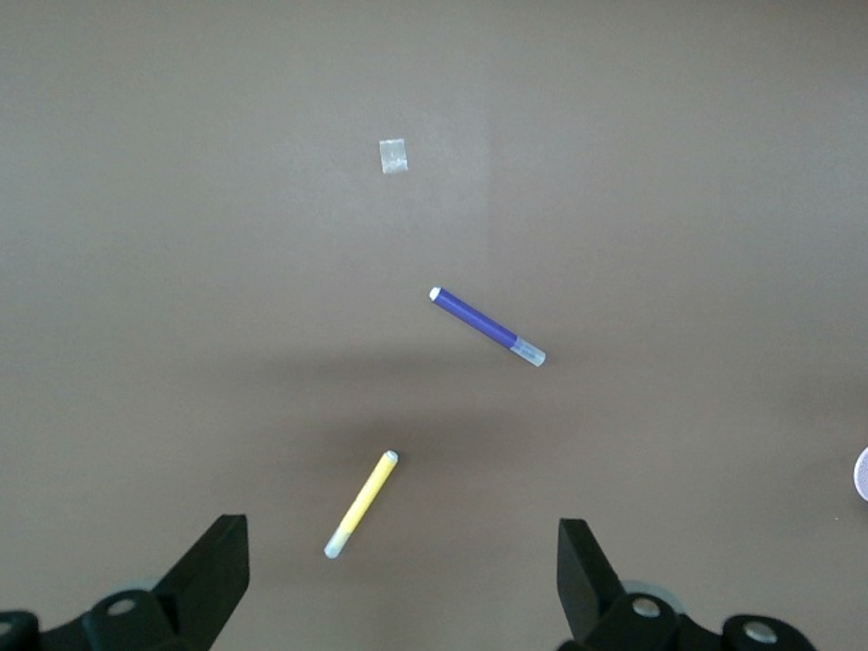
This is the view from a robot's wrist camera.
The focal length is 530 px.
The lateral and vertical move bringing the gripper in line with the purple pen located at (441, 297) is 1.3 cm right and 6.4 cm up.
Moving straight along its axis, the tool tip reaches the level of the purple pen after 36.3 cm.
